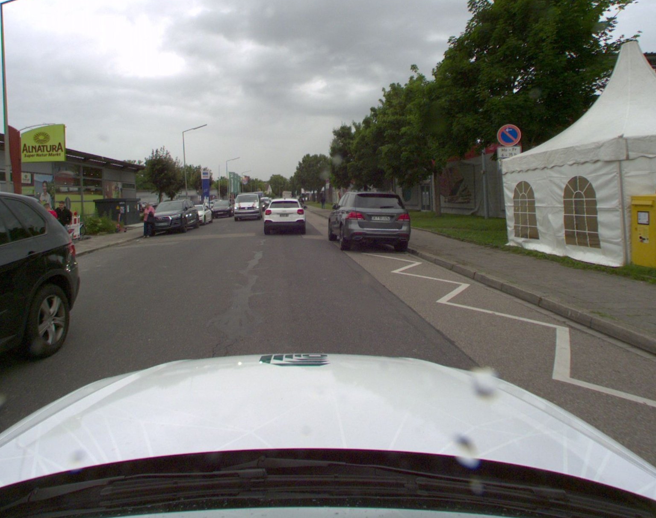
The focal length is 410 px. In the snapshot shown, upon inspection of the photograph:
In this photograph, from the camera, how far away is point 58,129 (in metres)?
17.3

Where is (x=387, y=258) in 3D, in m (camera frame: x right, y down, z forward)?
(1.46, -0.03, 10.82)

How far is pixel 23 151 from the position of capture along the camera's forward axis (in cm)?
1726

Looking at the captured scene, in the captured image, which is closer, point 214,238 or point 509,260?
point 509,260

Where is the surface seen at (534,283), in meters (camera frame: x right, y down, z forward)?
(3.43, 0.36, 7.50)

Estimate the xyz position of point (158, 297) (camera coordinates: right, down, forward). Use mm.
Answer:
(-2695, 596, 6456)

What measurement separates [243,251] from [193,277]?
3.89 m

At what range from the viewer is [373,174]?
35.8m

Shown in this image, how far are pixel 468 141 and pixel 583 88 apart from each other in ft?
12.0

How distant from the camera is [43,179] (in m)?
23.0

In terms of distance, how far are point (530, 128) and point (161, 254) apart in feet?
40.0

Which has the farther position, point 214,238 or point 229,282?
point 214,238

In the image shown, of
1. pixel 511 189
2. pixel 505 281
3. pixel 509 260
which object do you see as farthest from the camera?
pixel 511 189

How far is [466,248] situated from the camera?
1193cm

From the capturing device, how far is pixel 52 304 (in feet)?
13.6

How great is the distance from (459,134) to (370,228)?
5673 mm

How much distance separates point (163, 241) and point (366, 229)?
30.4 feet

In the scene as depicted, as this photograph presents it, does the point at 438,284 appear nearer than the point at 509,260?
Yes

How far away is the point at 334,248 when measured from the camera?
12645 millimetres

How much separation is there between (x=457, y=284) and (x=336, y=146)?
115 feet

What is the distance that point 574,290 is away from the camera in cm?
693

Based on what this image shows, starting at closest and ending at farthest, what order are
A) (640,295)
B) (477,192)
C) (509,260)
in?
1. (640,295)
2. (509,260)
3. (477,192)

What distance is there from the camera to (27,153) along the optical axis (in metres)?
17.3
